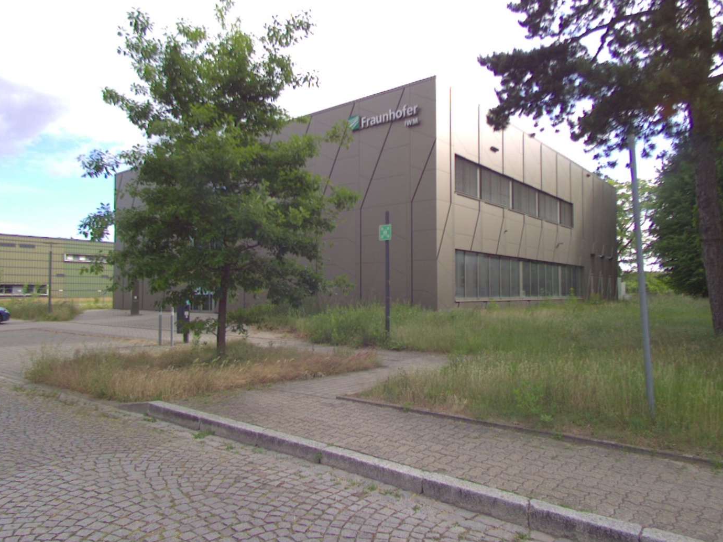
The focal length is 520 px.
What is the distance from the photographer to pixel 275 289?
970cm

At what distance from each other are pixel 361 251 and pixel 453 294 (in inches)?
181

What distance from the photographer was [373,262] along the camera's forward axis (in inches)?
915

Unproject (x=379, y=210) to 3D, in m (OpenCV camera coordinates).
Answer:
(0.76, -2.61, 23.09)

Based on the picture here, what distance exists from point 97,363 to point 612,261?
4305cm

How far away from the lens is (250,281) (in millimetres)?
9714

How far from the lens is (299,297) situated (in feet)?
32.2

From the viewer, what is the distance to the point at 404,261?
72.8 ft

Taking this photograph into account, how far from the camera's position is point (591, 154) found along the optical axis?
10.7 metres

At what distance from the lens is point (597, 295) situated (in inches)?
1398

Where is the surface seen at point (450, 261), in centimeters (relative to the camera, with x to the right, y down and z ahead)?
(369, -40, 2199)

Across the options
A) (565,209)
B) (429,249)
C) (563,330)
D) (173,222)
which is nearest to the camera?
(173,222)

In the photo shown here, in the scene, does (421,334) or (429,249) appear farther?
(429,249)

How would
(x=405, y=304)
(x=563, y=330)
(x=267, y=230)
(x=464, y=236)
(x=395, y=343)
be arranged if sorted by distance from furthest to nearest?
(x=464, y=236) > (x=405, y=304) > (x=563, y=330) > (x=395, y=343) > (x=267, y=230)

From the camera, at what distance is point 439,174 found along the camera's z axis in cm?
2158

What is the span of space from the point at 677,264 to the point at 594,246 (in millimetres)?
10014

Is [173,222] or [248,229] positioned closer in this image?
[248,229]

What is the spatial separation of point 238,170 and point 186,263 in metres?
1.89

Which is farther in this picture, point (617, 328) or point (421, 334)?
point (617, 328)

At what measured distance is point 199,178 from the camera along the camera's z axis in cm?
838

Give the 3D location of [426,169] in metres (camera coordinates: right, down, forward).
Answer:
(2.64, -4.07, 21.66)

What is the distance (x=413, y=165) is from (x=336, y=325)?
30.7ft

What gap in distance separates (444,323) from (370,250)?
873cm
